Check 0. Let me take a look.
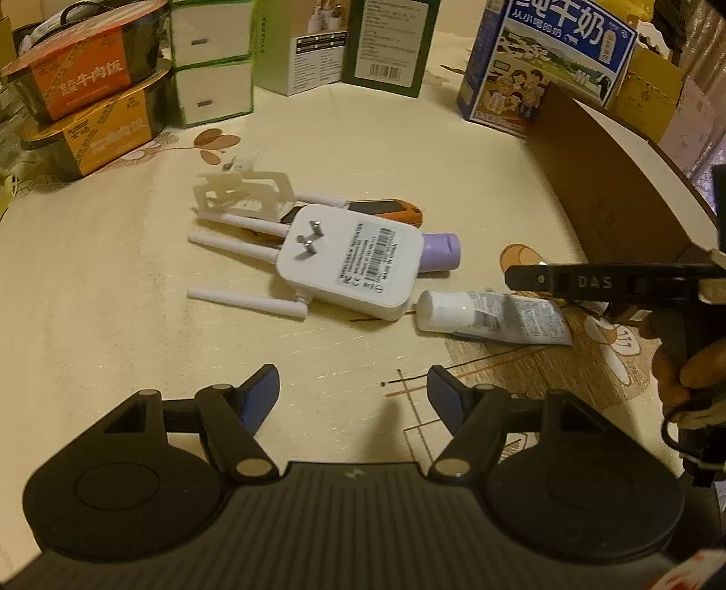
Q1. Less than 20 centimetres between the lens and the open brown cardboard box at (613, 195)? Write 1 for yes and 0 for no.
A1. 0

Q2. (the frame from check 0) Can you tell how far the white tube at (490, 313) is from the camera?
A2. about 22.4 centimetres

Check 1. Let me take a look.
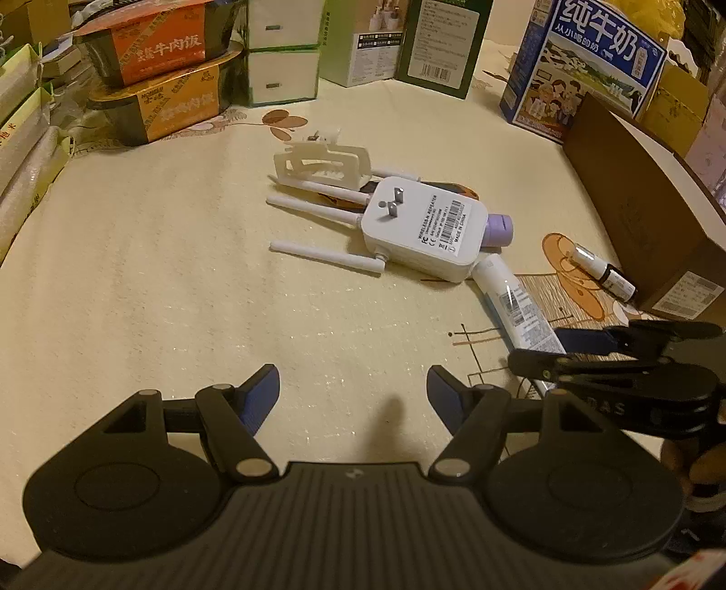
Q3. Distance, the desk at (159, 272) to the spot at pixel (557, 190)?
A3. about 45.7 centimetres

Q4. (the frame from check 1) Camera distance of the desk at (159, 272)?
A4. about 22.9 centimetres

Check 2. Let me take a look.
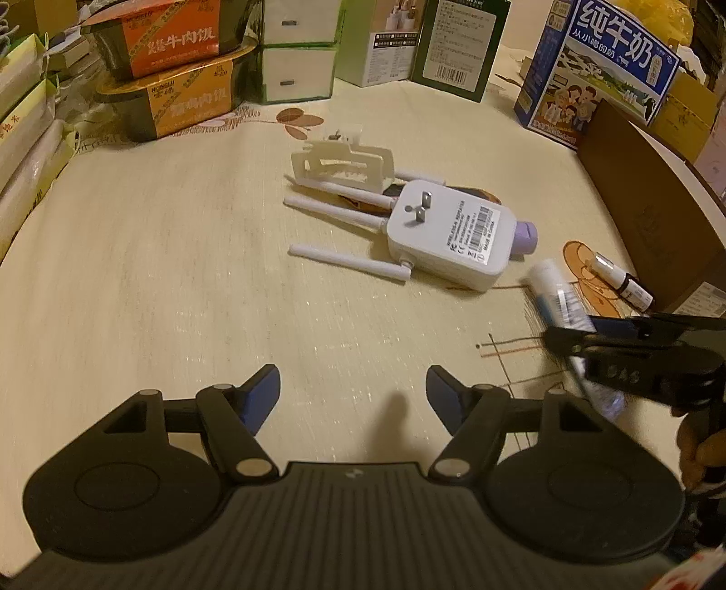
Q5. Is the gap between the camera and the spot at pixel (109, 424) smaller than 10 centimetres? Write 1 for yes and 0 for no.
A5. 1

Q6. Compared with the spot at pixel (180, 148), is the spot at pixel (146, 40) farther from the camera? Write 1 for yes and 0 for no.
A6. 0

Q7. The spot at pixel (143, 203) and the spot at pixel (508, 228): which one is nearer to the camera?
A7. the spot at pixel (508, 228)

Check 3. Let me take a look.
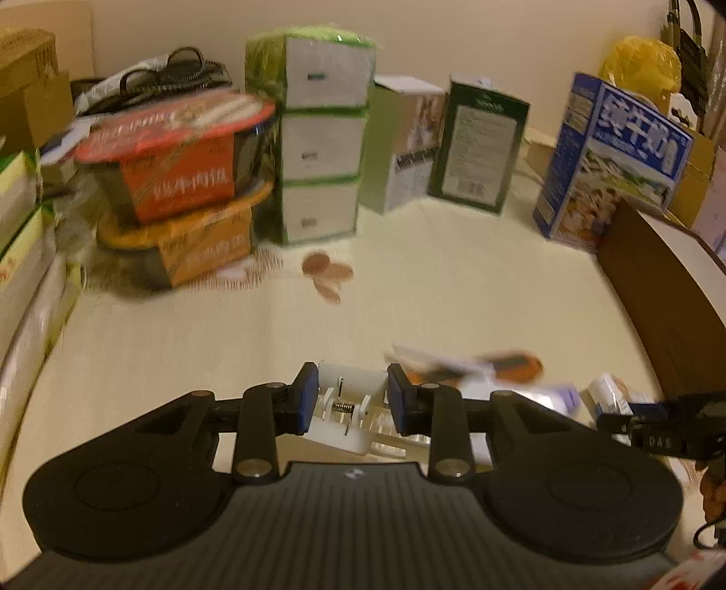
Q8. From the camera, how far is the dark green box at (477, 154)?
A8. about 47.8 centimetres

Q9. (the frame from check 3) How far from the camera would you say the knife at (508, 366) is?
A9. about 27.1 centimetres

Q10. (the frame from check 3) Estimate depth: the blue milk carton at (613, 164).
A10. about 37.7 centimetres

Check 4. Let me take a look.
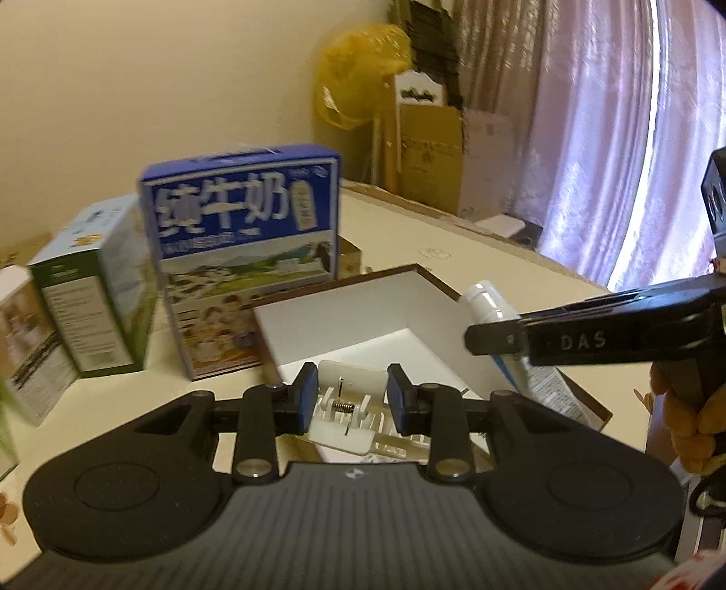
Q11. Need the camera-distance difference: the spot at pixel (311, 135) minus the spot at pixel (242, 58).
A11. about 34.2 centimetres

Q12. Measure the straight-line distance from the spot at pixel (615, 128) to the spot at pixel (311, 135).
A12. about 136.4 centimetres

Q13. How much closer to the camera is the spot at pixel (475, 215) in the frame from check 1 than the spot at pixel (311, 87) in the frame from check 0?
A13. 22.3 centimetres

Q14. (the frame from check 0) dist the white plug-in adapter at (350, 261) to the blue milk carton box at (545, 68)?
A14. about 45.0 centimetres

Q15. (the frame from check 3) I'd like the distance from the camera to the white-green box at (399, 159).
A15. about 44.1 centimetres

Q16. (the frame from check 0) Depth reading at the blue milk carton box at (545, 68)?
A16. about 36.4 centimetres

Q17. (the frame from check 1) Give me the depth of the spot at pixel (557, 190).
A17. about 37.5 centimetres

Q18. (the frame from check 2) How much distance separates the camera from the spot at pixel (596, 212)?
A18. about 35.2 centimetres

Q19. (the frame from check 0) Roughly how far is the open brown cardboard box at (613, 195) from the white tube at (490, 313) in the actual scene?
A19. about 21.2 centimetres

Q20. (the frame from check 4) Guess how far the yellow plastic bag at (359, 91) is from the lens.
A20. about 110.3 centimetres

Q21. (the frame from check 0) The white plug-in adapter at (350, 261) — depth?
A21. about 20.7 centimetres

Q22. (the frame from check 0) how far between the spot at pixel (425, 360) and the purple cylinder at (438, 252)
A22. about 8.0 centimetres

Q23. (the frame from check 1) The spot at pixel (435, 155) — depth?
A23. about 37.0 centimetres

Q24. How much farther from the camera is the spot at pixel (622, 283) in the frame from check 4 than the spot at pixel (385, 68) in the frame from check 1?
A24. 75.3 centimetres

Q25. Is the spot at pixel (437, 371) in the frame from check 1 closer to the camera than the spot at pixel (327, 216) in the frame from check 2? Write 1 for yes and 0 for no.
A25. 1

